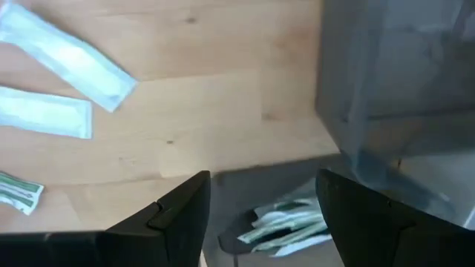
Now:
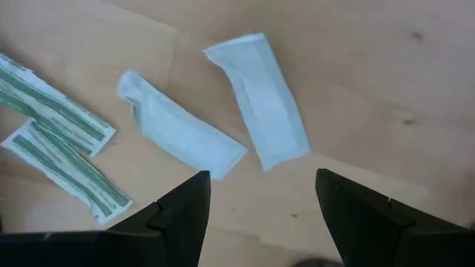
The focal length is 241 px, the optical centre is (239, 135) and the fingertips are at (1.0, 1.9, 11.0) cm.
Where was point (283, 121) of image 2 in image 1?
[94, 64]
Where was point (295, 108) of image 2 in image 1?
[94, 49]
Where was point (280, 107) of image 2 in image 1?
[81, 53]
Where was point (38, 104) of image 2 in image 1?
out of view
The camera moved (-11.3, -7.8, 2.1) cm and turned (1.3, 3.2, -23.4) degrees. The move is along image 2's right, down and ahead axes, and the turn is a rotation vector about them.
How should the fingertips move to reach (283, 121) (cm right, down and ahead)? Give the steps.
In image 1: (94, 64)
Lens distortion: small
Corrected for the turn = (94, 64) rotated by (-1.3, -3.2, 23.4) degrees = (117, 12)
Disparity in x = 117 - 283 = -166 px
Pixels from centre = 117 - 239 = -122 px
Depth = (focal length * move right - pixels from centre * move ahead) / disparity = (241 * (-11.3) - (-122) * 2.1) / (-166) = (-2723.3 - (-256.2)) / (-166) = -2467.1 / (-166) = 14.9 cm
Right of the camera = (x - centre x) * depth / focal length = (283 - 239) * 14.9 / 241 = 2.7 cm
Down from the camera = (y - centre y) * depth / focal length = (121 - 135) * 14.9 / 241 = -0.9 cm
Offset = (right, down, depth) - fingertips = (2.7, -0.9, 14.9) - (1.0, 1.9, 11.0) = (1.7, -2.8, 3.9) cm
Is that point where the fingertips would close? no
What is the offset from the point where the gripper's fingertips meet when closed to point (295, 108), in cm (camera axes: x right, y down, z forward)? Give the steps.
In image 1: (94, 49)
Lens distortion: small
Corrected for the turn = (94, 49) rotated by (-1.3, -3.2, 23.4) degrees = (124, -2)
Disparity in x = 124 - 295 = -171 px
Pixels from centre = 124 - 239 = -115 px
Depth = (focal length * move right - pixels from centre * move ahead) / disparity = (241 * (-11.3) - (-115) * 2.1) / (-171) = (-2723.3 - (-241.5)) / (-171) = -2481.8 / (-171) = 14.5 cm
Right of the camera = (x - centre x) * depth / focal length = (295 - 239) * 14.5 / 241 = 3.4 cm
Down from the camera = (y - centre y) * depth / focal length = (108 - 135) * 14.5 / 241 = -1.6 cm
Offset = (right, down, depth) - fingertips = (3.4, -1.6, 14.5) - (1.0, 1.9, 11.0) = (2.4, -3.5, 3.5) cm
Is that point where the fingertips would close? no
